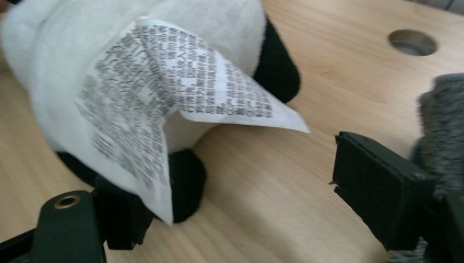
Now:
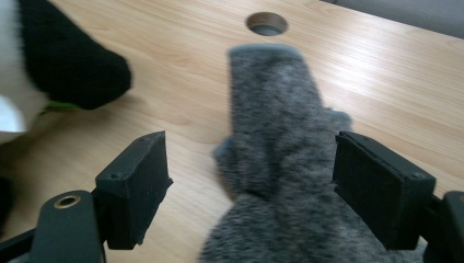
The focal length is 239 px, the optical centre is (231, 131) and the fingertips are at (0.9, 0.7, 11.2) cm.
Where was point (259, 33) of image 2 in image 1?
[403, 51]
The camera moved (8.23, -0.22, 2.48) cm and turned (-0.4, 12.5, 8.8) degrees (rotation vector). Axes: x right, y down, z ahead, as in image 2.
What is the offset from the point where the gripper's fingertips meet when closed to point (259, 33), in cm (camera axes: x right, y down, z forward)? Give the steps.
In image 1: (403, 51)
Lens distortion: small
With the camera's turn undone = (403, 51) rotated by (0.4, -12.5, -8.8) degrees = (322, 39)
Shift in x = 322 - 259 = 63 px
Pixels from centre = 322 - 231 = 91 px
Depth = (focal length · move right - pixels from centre · move ahead) / shift = (239 · 8.23 - 91 · 2.48) / 63 = (1966.97 - 225.68) / 63 = 1741.29 / 63 = 27.6 cm
Right of the camera = (x - centre x) · depth / focal length = (259 - 231) · 27.6 / 239 = 3.2 cm
Down from the camera = (y - centre y) · depth / focal length = (33 - 131) · 27.6 / 239 = -11.3 cm
From the fingertips = (right, down, depth) - fingertips = (3.2, -11.3, 27.6) - (0.9, 0.7, 11.2) = (2.3, -12.0, 16.4) cm
If I closed now, would that point be between the fingertips? no
